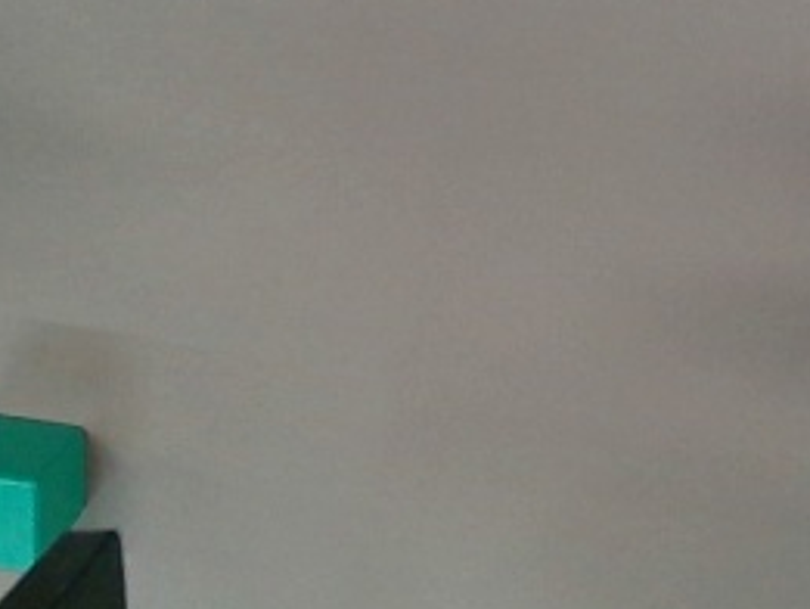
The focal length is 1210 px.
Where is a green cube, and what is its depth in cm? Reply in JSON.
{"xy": [13, 476], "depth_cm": 53.5}
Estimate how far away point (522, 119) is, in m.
0.523
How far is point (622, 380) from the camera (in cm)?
55.6
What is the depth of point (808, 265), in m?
0.537
